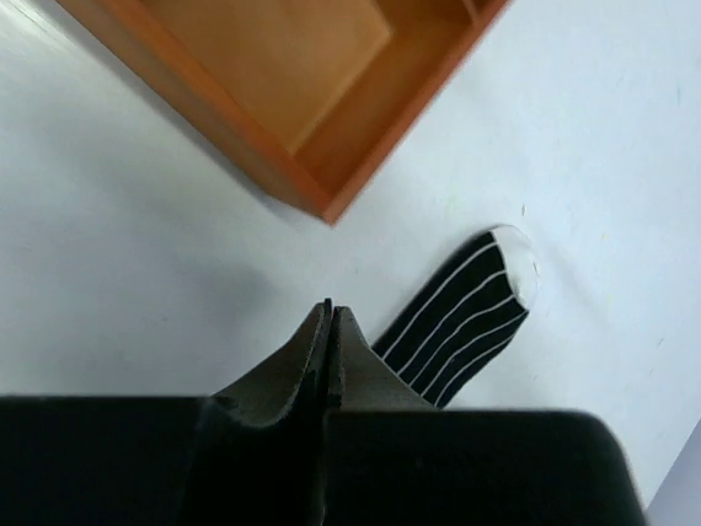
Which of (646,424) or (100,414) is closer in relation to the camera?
(100,414)

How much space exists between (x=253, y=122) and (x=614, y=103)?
0.274 meters

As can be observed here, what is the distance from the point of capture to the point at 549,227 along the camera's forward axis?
31.3 centimetres

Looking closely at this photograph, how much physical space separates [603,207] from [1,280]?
1.157 feet

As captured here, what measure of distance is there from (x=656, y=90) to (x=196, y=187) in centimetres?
32.9

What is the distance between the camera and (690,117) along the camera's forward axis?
1.230 feet

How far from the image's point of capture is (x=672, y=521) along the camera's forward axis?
2.179ft

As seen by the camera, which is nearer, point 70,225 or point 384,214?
point 70,225

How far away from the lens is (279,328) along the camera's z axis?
0.717 feet

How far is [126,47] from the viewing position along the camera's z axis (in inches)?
5.32

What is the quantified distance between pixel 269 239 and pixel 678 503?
762mm

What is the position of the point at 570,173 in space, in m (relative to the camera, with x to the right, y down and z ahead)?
(0.141, -0.057, 0.307)

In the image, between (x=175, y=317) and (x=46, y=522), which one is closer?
(x=46, y=522)

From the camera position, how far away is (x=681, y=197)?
413 millimetres

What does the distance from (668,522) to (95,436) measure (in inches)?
33.75

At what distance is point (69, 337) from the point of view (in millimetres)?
169

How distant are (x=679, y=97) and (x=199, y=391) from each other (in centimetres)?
38.9

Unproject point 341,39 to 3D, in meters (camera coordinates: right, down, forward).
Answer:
(-0.004, -0.088, 0.188)

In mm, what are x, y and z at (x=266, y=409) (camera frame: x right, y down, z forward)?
(-12, 22, 71)

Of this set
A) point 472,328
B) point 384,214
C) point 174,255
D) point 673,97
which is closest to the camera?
point 174,255

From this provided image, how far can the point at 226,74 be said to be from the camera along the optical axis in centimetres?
16.8

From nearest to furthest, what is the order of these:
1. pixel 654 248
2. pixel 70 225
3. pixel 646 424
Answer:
pixel 70 225 < pixel 654 248 < pixel 646 424

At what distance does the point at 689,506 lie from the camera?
661 millimetres
